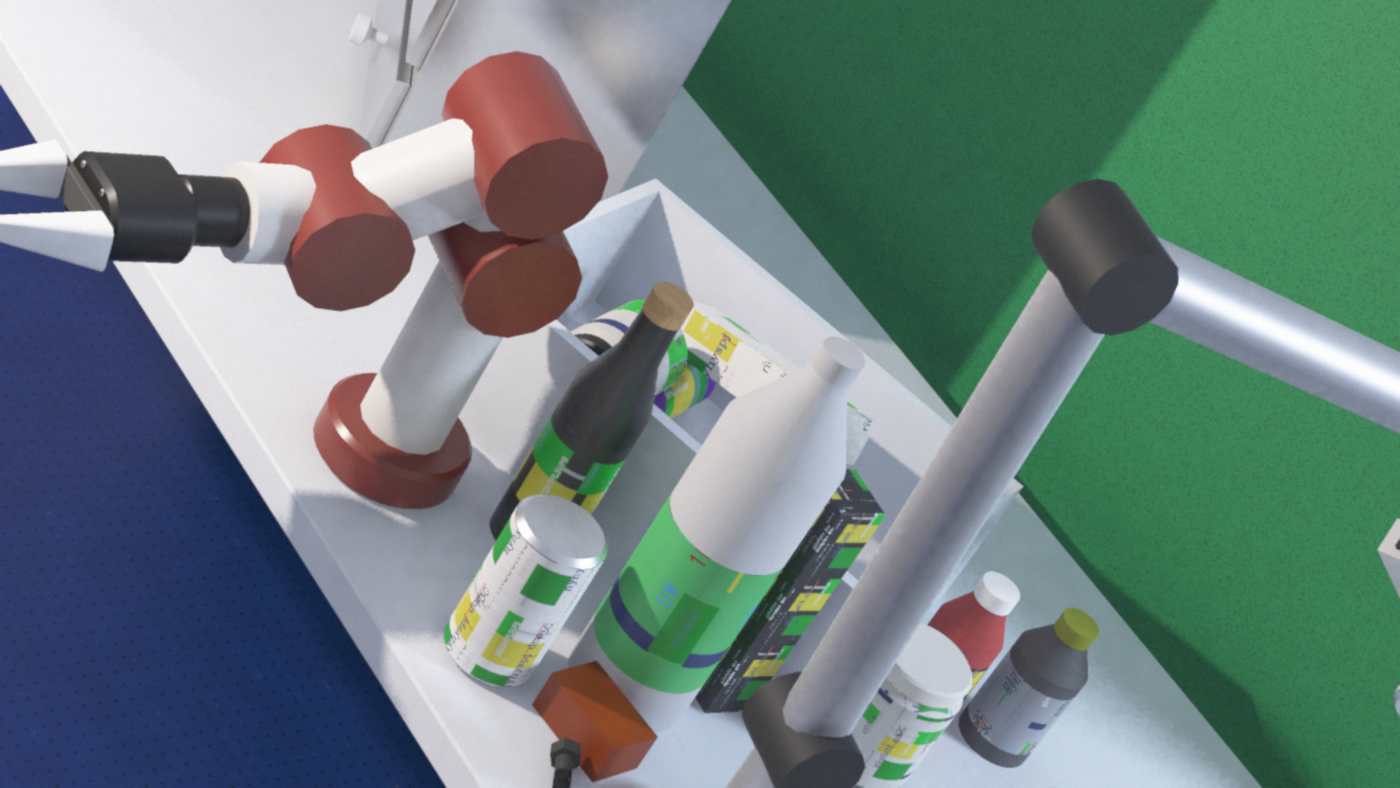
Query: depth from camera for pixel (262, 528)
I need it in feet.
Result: 10.4
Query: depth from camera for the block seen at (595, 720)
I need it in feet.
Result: 5.9
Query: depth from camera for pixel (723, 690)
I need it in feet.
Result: 6.3
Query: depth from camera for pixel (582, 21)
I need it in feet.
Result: 6.9
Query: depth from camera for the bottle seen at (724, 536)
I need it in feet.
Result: 5.8
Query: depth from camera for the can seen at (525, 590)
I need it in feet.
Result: 5.8
